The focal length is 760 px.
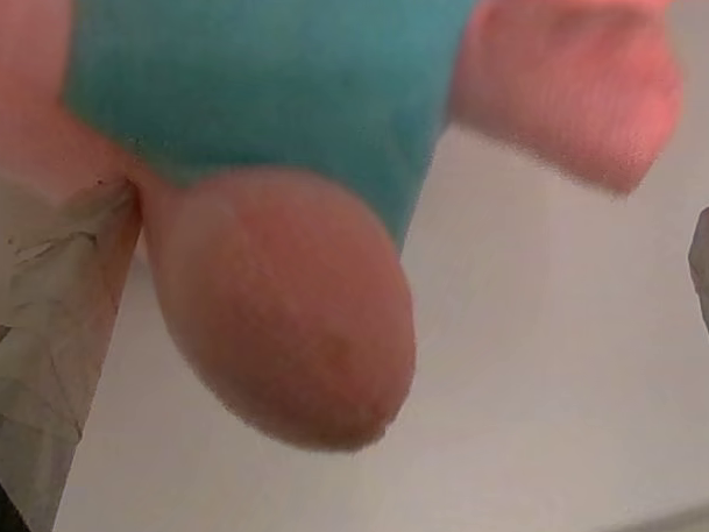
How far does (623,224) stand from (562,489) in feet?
0.30

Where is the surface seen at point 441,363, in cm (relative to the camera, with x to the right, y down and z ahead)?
(2.7, 3.0, 23.7)

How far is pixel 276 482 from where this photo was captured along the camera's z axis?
21.7 cm

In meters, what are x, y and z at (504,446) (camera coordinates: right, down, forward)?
(0.048, 0.057, 0.243)

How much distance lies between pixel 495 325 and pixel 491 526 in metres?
0.06

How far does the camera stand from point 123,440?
0.20 m

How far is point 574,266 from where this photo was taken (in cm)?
25.7

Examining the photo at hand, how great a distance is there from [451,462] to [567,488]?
0.04 m

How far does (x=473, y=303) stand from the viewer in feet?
0.80

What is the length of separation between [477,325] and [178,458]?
0.329 feet

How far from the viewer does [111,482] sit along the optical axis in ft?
0.66

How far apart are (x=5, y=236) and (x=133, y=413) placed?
5.8 cm

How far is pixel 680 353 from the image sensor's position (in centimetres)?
26.7

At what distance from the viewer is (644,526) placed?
10.18 inches

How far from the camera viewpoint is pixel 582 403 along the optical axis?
253 millimetres

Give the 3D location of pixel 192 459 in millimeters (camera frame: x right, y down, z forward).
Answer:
(-45, 53, 210)

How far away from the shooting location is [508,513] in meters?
0.24
